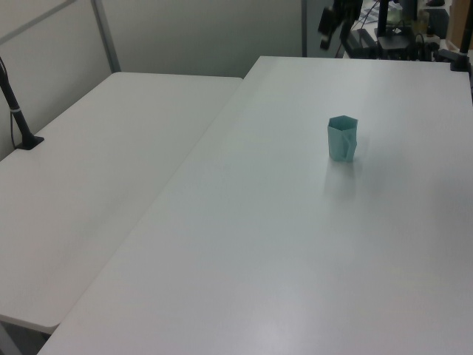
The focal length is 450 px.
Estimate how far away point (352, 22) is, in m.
1.115
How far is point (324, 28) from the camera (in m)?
1.046
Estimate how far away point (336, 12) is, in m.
1.040
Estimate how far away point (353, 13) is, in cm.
108.5
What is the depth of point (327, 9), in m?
1.022
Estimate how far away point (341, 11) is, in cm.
104.2
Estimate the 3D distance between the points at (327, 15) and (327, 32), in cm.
3.7
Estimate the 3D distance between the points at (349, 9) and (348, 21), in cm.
5.8
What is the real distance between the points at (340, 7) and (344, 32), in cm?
11.8
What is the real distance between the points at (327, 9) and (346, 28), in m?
0.132
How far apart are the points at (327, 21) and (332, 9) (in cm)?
2.8
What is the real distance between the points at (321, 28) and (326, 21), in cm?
2.2
